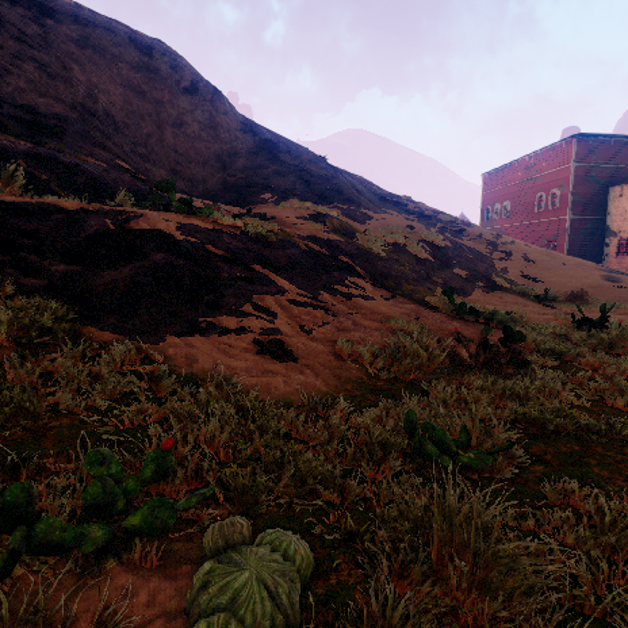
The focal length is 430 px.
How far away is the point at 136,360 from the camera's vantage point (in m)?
3.35

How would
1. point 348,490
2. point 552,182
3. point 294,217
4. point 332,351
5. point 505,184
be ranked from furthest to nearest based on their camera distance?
point 505,184 > point 552,182 > point 294,217 > point 332,351 > point 348,490

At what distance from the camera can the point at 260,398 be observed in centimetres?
324

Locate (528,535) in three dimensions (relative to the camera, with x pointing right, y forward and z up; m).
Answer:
(0.97, 1.94, -1.00)

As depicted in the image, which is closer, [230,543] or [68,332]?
[230,543]

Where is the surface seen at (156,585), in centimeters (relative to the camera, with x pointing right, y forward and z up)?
(-56, 161, -98)

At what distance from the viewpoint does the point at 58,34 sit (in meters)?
12.9

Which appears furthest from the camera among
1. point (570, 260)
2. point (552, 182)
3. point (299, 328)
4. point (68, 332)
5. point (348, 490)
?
point (552, 182)

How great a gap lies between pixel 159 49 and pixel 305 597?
66.5 ft

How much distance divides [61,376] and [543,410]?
3436mm

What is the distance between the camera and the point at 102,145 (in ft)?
34.9

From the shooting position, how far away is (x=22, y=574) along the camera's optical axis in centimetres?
160

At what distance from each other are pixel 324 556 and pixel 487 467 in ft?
3.97

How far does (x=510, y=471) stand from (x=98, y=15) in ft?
64.3

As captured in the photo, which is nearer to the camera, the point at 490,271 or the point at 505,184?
the point at 490,271

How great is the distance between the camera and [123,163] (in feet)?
34.3

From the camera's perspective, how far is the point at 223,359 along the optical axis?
377 cm

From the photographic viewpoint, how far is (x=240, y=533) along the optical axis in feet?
4.91

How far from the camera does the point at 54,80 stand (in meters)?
11.3

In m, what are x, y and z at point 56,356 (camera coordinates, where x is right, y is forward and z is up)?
(-1.83, 3.20, -0.30)

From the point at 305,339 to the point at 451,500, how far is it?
3.22 metres

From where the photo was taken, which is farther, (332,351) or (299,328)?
(299,328)

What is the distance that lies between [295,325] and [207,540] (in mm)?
3665
